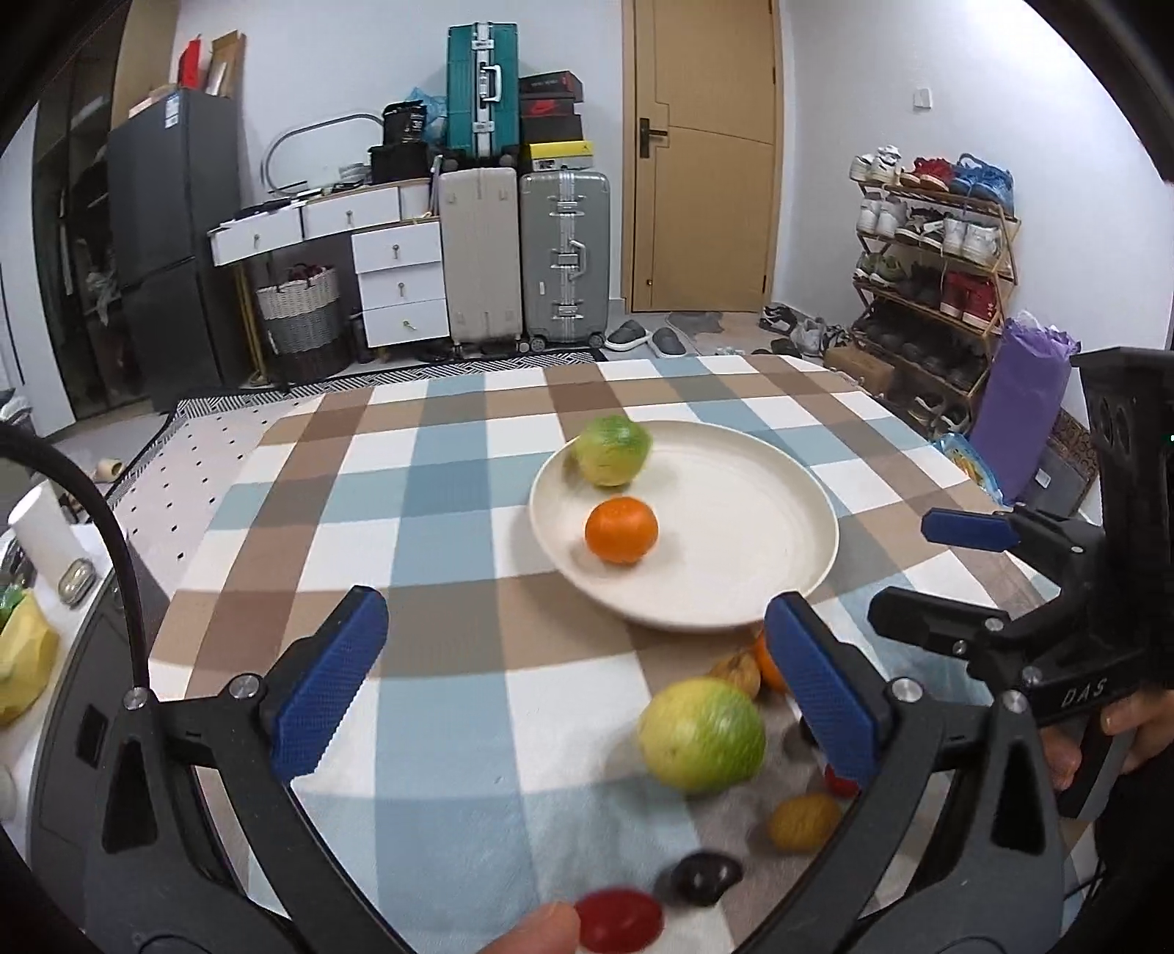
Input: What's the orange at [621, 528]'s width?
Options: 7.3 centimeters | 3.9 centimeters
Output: 3.9 centimeters
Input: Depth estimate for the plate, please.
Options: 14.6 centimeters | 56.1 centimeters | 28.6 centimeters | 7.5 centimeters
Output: 28.6 centimeters
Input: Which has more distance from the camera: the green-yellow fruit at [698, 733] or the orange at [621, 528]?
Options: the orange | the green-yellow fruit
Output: the orange
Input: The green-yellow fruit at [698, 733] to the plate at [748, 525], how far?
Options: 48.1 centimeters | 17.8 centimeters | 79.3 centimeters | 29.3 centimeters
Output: 17.8 centimeters
